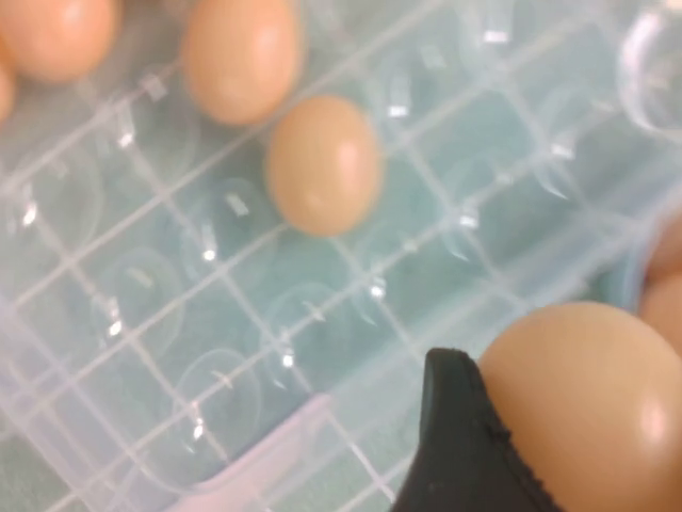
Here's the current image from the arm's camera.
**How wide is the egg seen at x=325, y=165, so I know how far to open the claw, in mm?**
45mm

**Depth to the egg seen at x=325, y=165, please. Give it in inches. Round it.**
9in

